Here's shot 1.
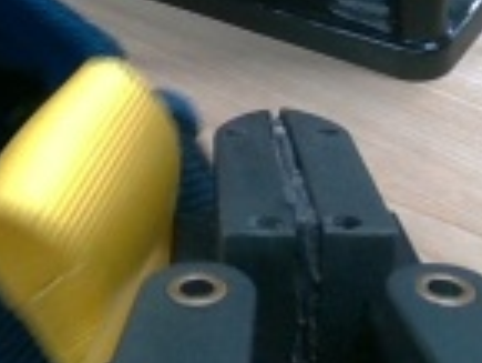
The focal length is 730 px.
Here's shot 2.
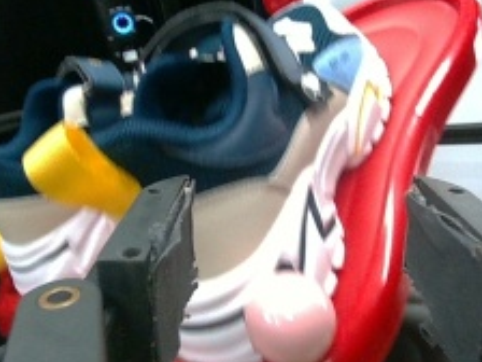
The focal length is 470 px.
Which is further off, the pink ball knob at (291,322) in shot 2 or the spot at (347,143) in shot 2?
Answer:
The spot at (347,143) in shot 2.
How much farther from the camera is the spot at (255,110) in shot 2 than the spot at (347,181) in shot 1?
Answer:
3.7 inches.
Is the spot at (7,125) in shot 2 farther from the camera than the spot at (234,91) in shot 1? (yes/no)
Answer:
Yes.
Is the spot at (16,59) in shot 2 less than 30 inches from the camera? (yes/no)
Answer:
No.
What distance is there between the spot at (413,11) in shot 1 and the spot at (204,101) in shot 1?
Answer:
Roughly 3.0 inches.
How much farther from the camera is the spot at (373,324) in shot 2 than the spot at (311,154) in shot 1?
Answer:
2.7 inches.
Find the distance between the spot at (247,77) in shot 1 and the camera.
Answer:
Roughly 10.3 inches.
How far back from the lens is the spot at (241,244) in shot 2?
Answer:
Roughly 6.8 inches.
